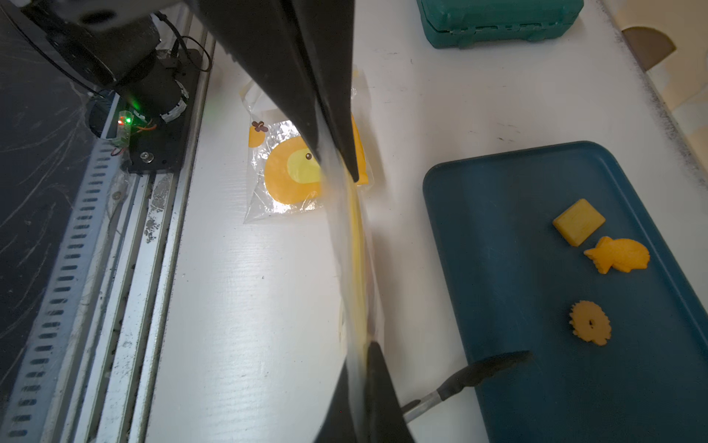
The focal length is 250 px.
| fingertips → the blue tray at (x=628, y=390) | 33.1 centimeters. |
